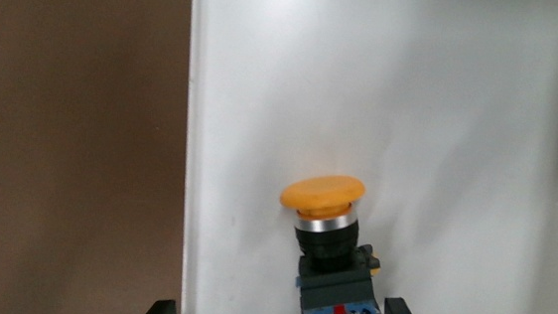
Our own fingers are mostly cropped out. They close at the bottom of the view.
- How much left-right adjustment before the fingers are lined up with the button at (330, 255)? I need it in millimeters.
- right 23 millimeters
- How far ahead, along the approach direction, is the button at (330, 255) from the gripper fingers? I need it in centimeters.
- 2.6 centimeters
